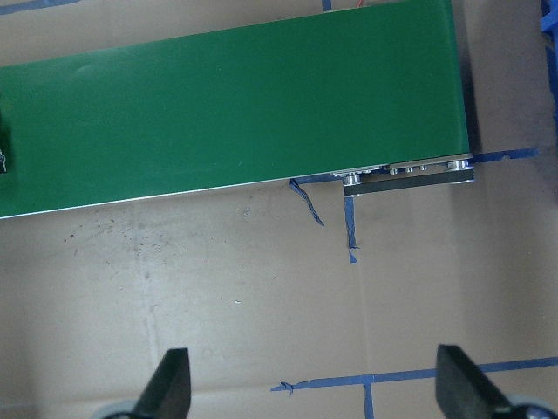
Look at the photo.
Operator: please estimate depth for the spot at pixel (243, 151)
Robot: Maybe 0.397 meters.
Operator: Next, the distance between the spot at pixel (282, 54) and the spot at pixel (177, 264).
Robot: roughly 0.263 meters
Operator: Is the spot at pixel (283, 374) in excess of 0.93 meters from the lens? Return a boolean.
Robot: false
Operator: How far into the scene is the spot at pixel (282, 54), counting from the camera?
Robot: 0.391 meters or so.
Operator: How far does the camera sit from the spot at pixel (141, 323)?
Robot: I'd say 0.485 meters.
